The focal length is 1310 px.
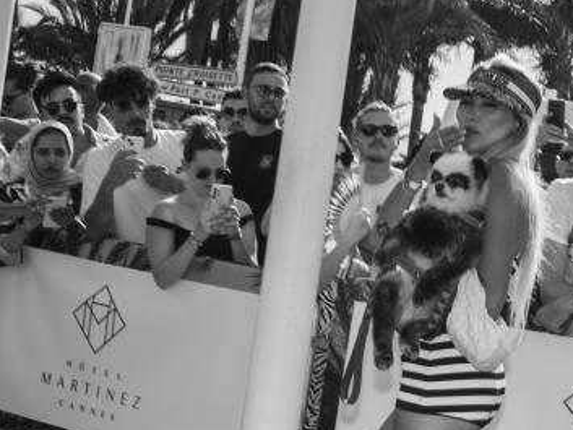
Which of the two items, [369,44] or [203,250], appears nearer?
[203,250]

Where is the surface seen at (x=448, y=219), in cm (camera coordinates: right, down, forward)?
(45, 1, 360)

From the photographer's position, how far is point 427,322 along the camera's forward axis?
11.8 ft

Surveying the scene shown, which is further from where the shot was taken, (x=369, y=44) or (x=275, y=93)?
(x=369, y=44)

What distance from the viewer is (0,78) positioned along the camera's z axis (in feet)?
18.2

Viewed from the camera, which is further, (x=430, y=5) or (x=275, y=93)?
(x=430, y=5)

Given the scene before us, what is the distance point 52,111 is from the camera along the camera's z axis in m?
7.84

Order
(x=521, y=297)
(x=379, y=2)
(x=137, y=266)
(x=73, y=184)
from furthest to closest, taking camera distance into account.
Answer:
1. (x=379, y=2)
2. (x=73, y=184)
3. (x=137, y=266)
4. (x=521, y=297)

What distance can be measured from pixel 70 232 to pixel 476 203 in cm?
283

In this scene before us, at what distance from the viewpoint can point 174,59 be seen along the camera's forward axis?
120 ft

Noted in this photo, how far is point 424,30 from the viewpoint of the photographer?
3660cm

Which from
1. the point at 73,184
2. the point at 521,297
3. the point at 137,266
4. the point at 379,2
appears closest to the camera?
the point at 521,297

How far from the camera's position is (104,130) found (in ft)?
30.9

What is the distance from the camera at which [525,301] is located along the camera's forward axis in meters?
3.66

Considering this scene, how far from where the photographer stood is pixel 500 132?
143 inches

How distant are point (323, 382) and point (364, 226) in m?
0.90

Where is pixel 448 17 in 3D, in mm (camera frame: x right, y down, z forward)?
(4541, -5547, 36528)

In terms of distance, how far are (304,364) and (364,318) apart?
467 mm

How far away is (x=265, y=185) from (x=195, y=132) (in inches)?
39.2

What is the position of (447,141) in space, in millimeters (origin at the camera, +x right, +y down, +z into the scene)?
(596, -272, 4841)

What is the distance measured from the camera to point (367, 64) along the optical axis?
36077 mm

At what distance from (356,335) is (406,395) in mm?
1547

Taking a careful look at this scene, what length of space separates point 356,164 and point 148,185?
115 centimetres
